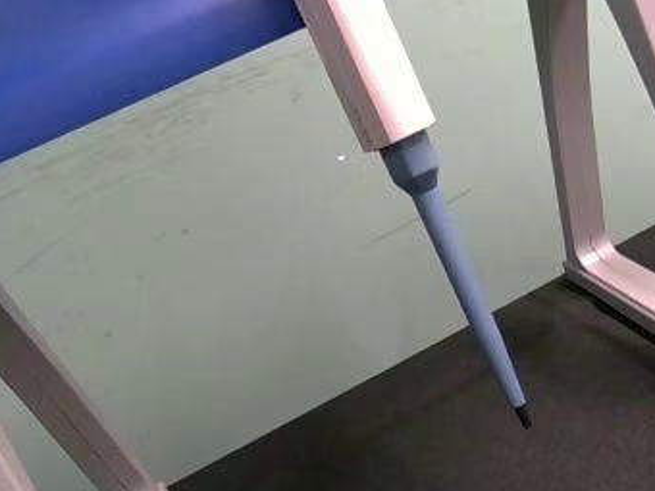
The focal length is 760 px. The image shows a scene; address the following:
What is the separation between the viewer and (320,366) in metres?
0.754

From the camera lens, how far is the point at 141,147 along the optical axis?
653mm

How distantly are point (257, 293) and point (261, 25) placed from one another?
1.594ft

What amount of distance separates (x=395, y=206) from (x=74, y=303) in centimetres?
30.5

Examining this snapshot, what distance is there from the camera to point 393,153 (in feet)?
0.781

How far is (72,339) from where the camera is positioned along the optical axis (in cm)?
68.4

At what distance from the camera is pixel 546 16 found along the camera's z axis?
33.6 cm

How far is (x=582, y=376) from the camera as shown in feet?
1.186

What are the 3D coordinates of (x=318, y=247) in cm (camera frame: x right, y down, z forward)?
(-0.7, 0.2, 72.1)

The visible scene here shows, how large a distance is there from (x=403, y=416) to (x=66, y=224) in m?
0.385

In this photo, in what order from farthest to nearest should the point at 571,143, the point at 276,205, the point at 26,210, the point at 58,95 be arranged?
the point at 276,205
the point at 26,210
the point at 571,143
the point at 58,95

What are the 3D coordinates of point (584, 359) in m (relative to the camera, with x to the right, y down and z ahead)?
(0.129, 0.057, 0.373)

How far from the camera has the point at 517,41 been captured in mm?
718

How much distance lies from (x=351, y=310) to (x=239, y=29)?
52.0 cm

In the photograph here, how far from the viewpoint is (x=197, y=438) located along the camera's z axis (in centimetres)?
74.1

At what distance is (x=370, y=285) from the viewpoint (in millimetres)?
745

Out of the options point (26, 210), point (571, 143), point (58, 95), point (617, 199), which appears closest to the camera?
point (58, 95)

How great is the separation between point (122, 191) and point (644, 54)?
485 mm

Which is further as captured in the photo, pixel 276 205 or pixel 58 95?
pixel 276 205

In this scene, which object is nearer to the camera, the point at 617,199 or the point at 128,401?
the point at 128,401

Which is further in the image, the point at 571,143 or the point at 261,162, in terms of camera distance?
the point at 261,162

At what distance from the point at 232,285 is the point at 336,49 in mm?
498

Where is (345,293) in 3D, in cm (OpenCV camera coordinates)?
(1.9, 4.7, 74.1)
